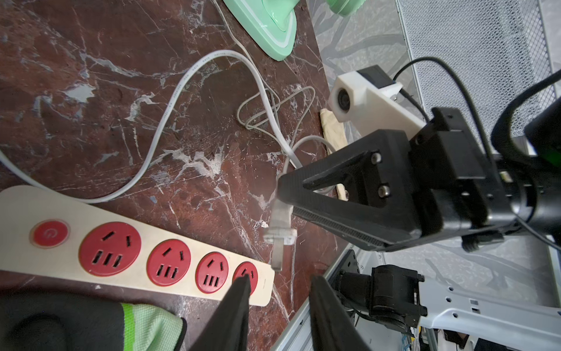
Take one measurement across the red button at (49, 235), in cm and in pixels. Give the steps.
True size ≈ 1.7 cm
Endpoints: (48, 220), (51, 247)
Size in pixels = √((51 - 48)² + (247 - 220)²) = 27 px
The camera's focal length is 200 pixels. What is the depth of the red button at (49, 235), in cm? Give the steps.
Depth = focal length · true size / size in pixels = 200 · 1.7 / 27 = 12.6 cm
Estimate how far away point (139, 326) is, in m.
0.17
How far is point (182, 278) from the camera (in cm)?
18.1
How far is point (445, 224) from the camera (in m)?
0.09
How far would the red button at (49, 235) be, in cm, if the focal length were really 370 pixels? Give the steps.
Depth = focal length · true size / size in pixels = 370 · 1.7 / 27 = 23.3 cm
